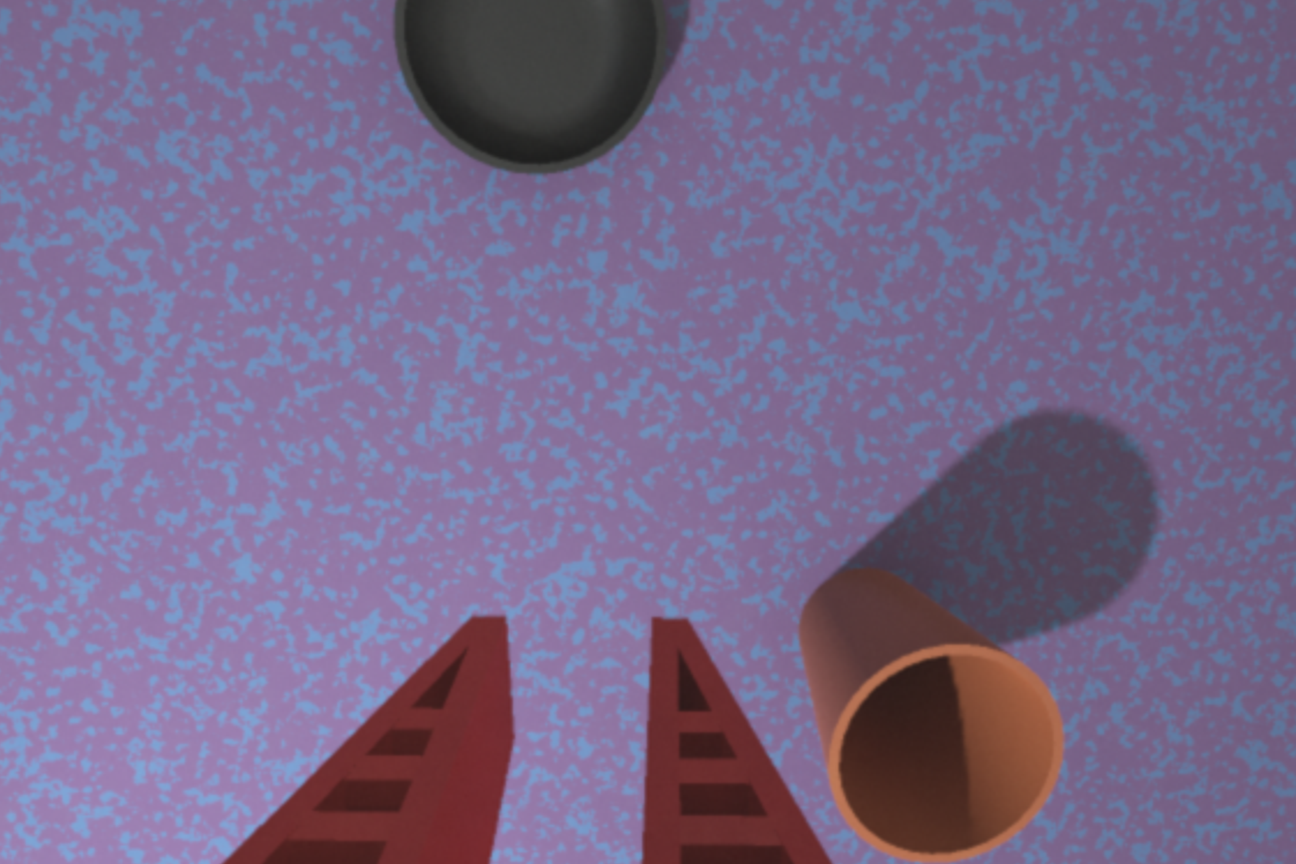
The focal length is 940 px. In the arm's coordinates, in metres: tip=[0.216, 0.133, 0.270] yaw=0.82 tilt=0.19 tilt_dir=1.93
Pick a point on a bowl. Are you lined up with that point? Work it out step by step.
Bowl: pixel (530, 31)
Spot straight below the gripper: (586, 378)
Offset right in the picture ≈ -0.017 m
Offset up in the picture ≈ 0.112 m
Picture right, in the arm's axes = (cos(yaw), sin(yaw)) = (cos(0.82), sin(0.82)) = (0.682, 0.731)
Picture up, in the arm's axes = (-sin(yaw), cos(yaw)) = (-0.731, 0.682)
Move = offset right * picture right + offset up * picture up = -0.017 * (0.682, 0.731) + 0.112 * (-0.731, 0.682) = (-0.093, 0.064) m
Target = tip + move = (0.216, 0.133) + (-0.093, 0.064) = (0.123, 0.197) m
Length of the move = sqrt((-0.093)^2 + 0.064^2) = 0.113 m
Lined up (within 0.02 m)? 0.113 >= 0.02, so no
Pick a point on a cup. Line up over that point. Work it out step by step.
Cup: pixel (925, 726)
Spot straight below the gripper: (586, 378)
Offset right in the picture ≈ 0.116 m
Offset up in the picture ≈ -0.116 m
Picture right, in the arm's axes = (cos(yaw), sin(yaw)) = (cos(0.82), sin(0.82)) = (0.682, 0.731)
Picture up, in the arm's axes = (-sin(yaw), cos(yaw)) = (-0.731, 0.682)
Move = offset right * picture right + offset up * picture up = 0.116 * (0.682, 0.731) + (-0.116) * (-0.731, 0.682) = (0.164, 0.006) m
Target = tip + move = (0.216, 0.133) + (0.164, 0.006) = (0.380, 0.139) m
Length of the move = sqrt(0.164^2 + 0.006^2) = 0.164 m
Already lined up (within 0.02 m)? 0.164 >= 0.02, so no
